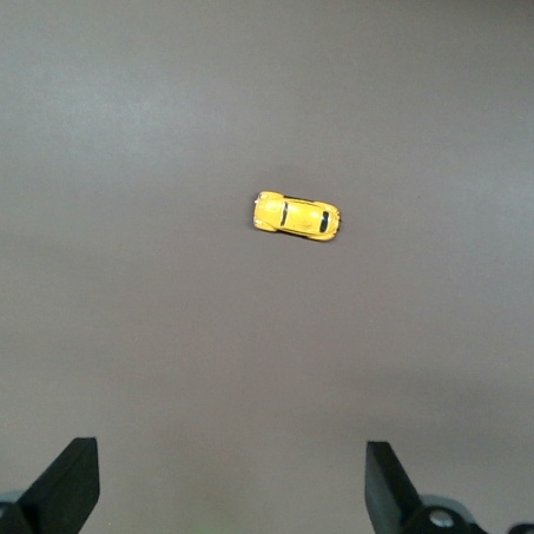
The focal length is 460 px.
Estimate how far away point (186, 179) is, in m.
0.588
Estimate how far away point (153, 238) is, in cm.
60.1
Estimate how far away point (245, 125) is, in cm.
57.5
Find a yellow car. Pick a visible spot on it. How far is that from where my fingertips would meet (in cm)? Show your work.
Where the fingertips would meet: at (235, 450), depth ≈ 16.4 cm
Yellow car: at (279, 212), depth ≈ 55.9 cm
Ahead = object depth − fingertip depth = 55.9 − 16.4 = 39.5 cm
Right of the fingertips ≈ 2.8 cm
Down from the fingertips ≈ -14.8 cm
Total distance = √(ahead² + right² + down²) = √(39.5² + 2.8² + (-14.8)²) = 42.3 cm
